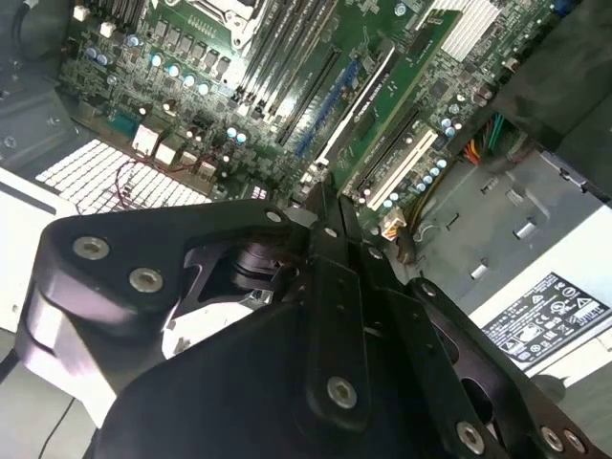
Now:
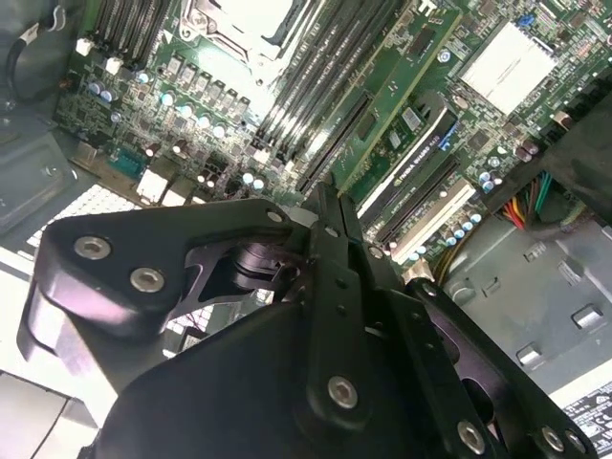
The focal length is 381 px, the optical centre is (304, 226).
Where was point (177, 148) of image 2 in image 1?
[167, 106]
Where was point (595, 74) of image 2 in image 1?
[539, 21]
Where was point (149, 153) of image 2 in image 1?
[142, 111]
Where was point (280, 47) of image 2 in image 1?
[253, 7]
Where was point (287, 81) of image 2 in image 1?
[261, 40]
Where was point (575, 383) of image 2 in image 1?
[512, 285]
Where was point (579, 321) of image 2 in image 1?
[518, 233]
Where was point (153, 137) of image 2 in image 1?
[146, 98]
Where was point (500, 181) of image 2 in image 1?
[460, 126]
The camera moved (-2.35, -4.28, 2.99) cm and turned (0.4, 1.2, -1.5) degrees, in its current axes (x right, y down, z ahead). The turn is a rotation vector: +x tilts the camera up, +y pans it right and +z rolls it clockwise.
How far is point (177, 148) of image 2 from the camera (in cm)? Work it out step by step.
Same point in image 1: (167, 106)
Lens distortion: small
With the camera's turn undone = (167, 106) rotated by (-0.4, -1.2, 1.5) degrees = (161, 104)
Shift in y = 104 - 148 = -44 px
Pixels from centre = 104 - 226 = -122 px
Depth = (focal length · move down - pixels from centre · move ahead) / shift = (381 · (-4.28) - (-122) · 2.99) / (-44) = (-1630.68 - (-364.78)) / (-44) = -1265.9 / (-44) = 28.8 cm
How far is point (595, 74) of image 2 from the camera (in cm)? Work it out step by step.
Same point in image 1: (539, 21)
Lens distortion: small
With the camera's turn undone = (539, 21) rotated by (-0.4, -1.2, 1.5) degrees = (532, 33)
Shift in x = 532 - 595 = -63 px
Pixels from centre = 532 - 304 = 228 px
Depth = (focal length · move right - pixels from centre · move ahead) / shift = (381 · (-2.35) - 228 · 2.99) / (-63) = (-895.35 - 681.72) / (-63) = -1577.07 / (-63) = 25.0 cm
